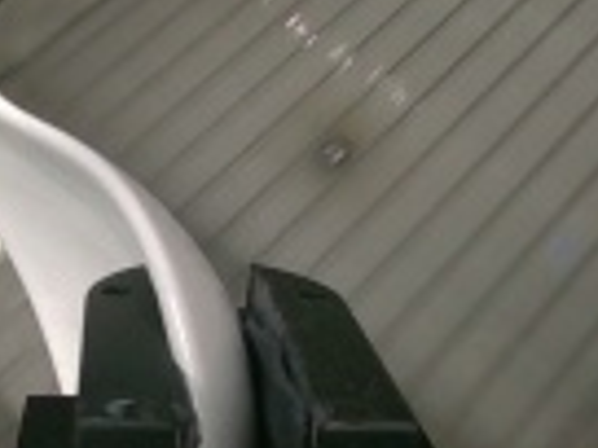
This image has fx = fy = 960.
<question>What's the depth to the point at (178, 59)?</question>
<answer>23.5 centimeters</answer>
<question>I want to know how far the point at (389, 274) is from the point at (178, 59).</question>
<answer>7.4 centimeters</answer>
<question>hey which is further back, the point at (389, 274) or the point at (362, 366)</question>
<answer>the point at (389, 274)</answer>
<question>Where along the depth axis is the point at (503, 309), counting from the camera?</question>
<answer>20.9 centimeters</answer>
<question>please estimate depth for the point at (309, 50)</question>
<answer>24.0 centimeters</answer>
